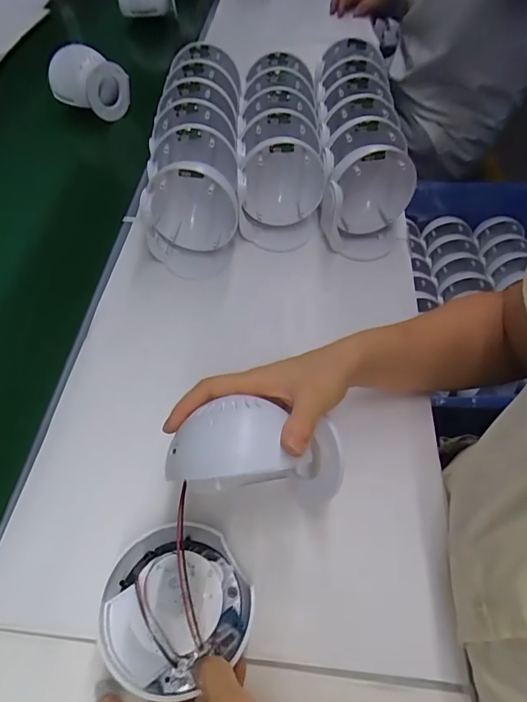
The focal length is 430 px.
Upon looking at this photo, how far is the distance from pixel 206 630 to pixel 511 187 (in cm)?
93.3

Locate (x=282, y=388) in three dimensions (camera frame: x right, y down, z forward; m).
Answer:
(0.015, 0.029, 0.334)

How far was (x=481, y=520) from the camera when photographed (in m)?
0.278

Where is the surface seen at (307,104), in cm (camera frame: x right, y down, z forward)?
(5.7, -32.1, 56.5)

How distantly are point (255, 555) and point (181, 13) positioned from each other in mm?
1258

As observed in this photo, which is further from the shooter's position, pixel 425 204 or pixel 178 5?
pixel 178 5

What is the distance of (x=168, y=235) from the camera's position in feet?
1.763

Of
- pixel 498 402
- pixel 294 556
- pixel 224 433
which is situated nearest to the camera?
pixel 224 433

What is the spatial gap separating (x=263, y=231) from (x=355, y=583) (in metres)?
0.415

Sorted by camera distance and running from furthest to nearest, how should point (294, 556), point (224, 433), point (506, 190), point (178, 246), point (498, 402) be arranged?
1. point (506, 190)
2. point (498, 402)
3. point (178, 246)
4. point (294, 556)
5. point (224, 433)

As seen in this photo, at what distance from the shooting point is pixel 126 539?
565 mm

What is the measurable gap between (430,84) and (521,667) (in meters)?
0.957

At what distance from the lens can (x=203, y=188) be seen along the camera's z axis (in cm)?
50.2

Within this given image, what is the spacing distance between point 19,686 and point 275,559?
0.744 feet

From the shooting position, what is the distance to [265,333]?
601mm

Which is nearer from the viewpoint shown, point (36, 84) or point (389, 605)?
point (389, 605)

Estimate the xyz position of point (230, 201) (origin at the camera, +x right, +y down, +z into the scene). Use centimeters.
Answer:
(-3.8, -17.0, 49.2)

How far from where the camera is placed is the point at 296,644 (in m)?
0.336

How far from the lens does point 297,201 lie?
55.8 centimetres

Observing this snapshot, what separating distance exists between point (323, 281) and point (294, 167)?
143 mm

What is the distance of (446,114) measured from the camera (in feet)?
2.937

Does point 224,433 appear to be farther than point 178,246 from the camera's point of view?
No

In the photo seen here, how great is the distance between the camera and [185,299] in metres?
0.566
